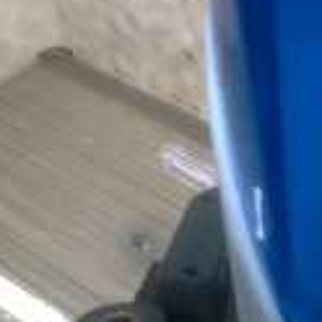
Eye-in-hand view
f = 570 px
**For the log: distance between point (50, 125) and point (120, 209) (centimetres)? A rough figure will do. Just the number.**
7

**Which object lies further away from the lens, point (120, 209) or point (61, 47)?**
point (61, 47)

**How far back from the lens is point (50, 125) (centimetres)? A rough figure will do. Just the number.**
29

